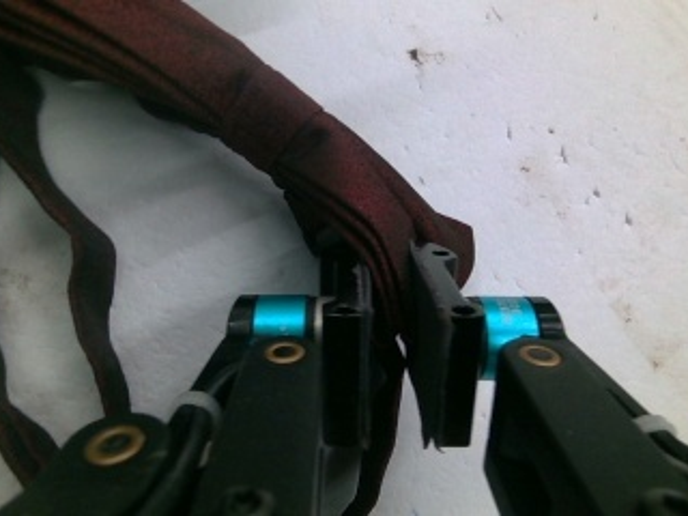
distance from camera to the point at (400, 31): 5.9 inches
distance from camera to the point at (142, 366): 4.0 inches
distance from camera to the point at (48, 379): 3.8 inches
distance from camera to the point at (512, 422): 2.5 inches
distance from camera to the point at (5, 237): 4.0 inches
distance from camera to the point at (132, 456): 2.0 inches
